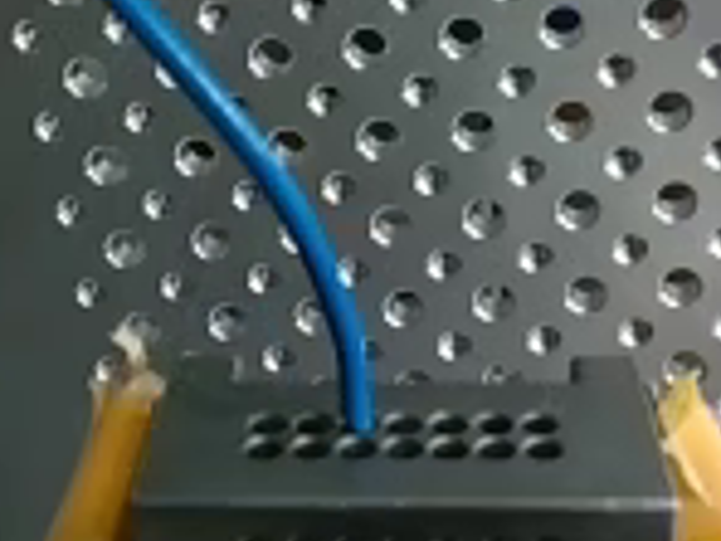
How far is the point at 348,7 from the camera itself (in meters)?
0.295

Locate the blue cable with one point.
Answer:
[138,17]

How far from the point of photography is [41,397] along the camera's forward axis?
1.131 ft

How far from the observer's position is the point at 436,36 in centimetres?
29.6

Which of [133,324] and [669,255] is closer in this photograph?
[669,255]

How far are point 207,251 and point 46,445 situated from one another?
0.066 metres

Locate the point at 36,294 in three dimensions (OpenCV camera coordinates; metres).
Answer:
(-0.073, 0.005, 0.333)

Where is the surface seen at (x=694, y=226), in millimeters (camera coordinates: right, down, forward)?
(70, -9, 308)

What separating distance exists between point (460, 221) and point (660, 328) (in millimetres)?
50

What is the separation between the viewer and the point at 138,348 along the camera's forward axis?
12.85 inches

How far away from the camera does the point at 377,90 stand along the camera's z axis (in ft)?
0.993

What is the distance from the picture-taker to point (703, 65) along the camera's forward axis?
29.5 cm

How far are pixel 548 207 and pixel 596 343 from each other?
35 mm

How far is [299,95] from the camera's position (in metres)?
0.305

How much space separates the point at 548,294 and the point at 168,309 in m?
0.085

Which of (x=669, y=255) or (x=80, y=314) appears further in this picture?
(x=80, y=314)

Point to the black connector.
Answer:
[406, 494]

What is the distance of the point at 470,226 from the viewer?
31.5cm
